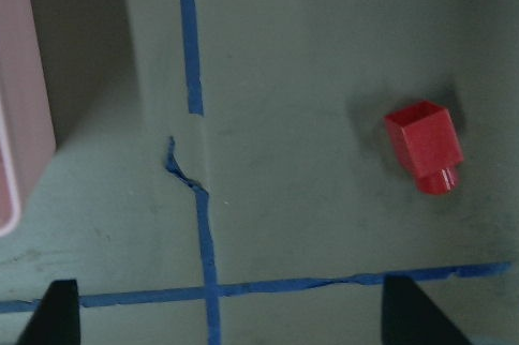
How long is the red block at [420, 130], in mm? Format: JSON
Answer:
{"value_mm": 61}
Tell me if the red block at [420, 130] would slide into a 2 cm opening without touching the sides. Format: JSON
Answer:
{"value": false}
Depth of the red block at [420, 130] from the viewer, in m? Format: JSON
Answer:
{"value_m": 0.313}
